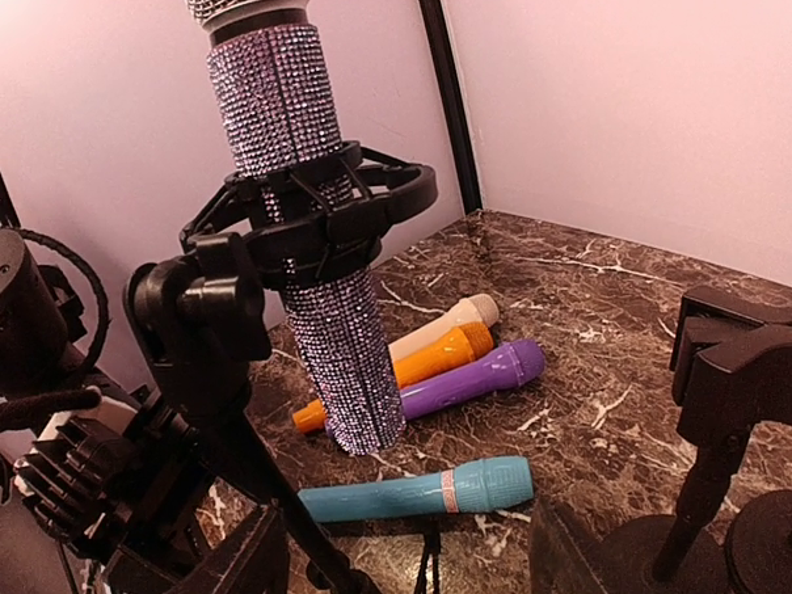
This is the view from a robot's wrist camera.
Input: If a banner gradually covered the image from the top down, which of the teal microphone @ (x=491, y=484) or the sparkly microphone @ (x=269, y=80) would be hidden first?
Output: the sparkly microphone
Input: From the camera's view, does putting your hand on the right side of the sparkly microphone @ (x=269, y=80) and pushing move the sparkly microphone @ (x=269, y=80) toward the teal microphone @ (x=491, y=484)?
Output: no
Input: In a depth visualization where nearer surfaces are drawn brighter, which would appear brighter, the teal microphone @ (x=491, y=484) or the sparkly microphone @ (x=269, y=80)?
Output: the sparkly microphone
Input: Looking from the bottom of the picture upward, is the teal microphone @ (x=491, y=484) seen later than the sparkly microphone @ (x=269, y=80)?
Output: no
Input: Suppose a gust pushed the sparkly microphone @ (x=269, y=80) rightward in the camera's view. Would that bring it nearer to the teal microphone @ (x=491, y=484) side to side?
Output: yes
